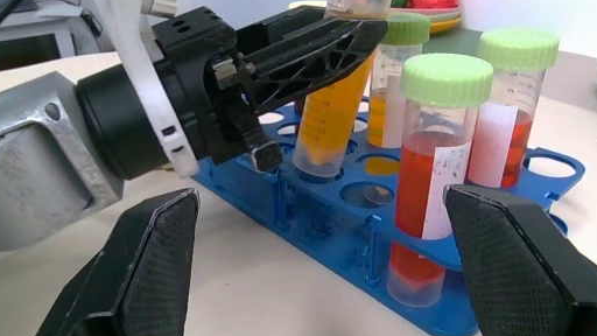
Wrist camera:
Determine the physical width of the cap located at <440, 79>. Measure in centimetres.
3.1 centimetres

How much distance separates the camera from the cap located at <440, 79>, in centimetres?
16.7 centimetres

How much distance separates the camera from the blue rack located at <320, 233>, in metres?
0.261 metres

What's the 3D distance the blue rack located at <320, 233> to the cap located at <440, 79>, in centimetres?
11.9 centimetres

